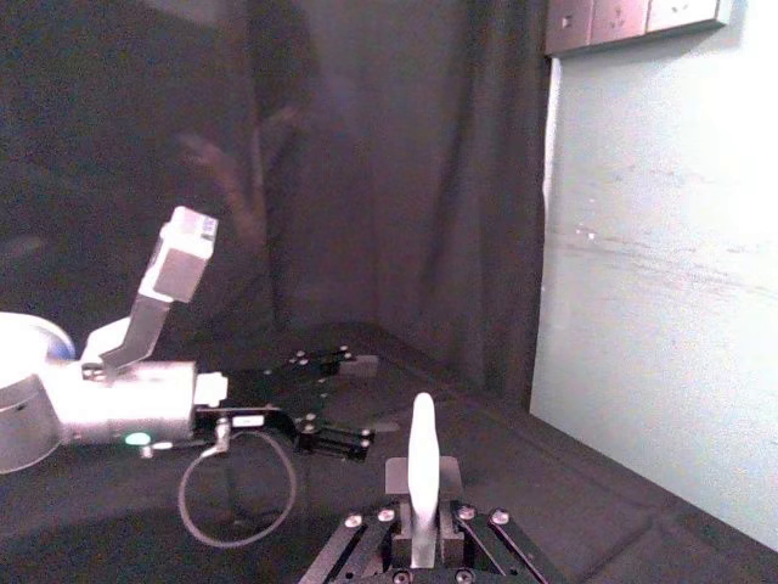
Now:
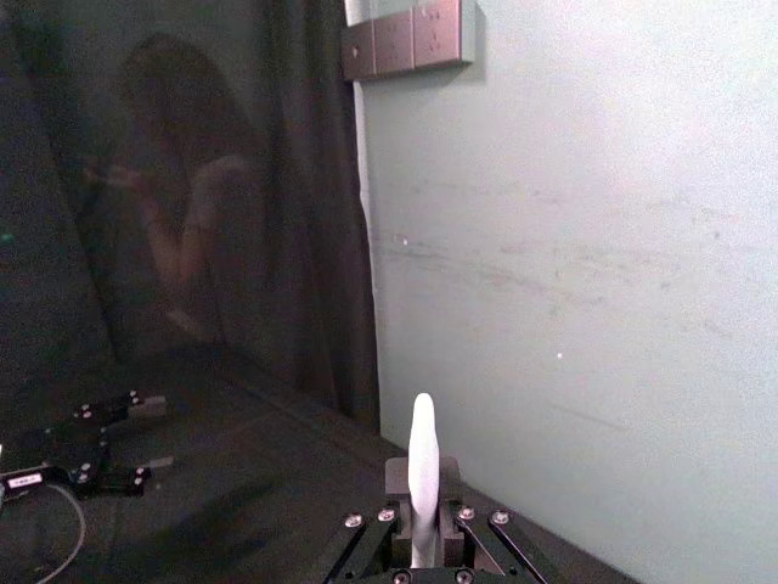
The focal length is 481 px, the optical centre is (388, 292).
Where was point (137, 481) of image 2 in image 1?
[365, 443]
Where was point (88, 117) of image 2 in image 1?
[289, 75]
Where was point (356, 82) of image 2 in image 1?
[556, 56]
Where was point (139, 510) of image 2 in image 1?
[329, 480]
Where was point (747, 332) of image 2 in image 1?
out of view
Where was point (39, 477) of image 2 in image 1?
[261, 420]
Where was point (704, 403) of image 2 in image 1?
out of view
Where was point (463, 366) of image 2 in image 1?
[649, 383]
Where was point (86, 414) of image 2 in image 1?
[303, 361]
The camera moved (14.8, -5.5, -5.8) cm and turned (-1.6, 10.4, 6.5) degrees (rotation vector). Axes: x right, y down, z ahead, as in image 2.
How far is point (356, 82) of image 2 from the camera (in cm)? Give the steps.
Match in image 1: (556, 56)
Lens distortion: small
Corrected for the turn = (556, 56) rotated by (1.6, -10.4, -6.5) degrees = (437, 37)
Shift in x = 437 - 356 = 81 px
Pixels from centre = 437 - 388 = 49 px
Depth = (focal length * move right - pixels from centre * move ahead) / shift = (481 * 14.8 - 49 * (-5.8)) / 81 = (7118.8 - (-284.2)) / 81 = 7403 / 81 = 91.4 cm
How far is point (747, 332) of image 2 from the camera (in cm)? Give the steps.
Match in image 1: out of view, so can't triangulate
Estimated depth ≈ 56.8 cm
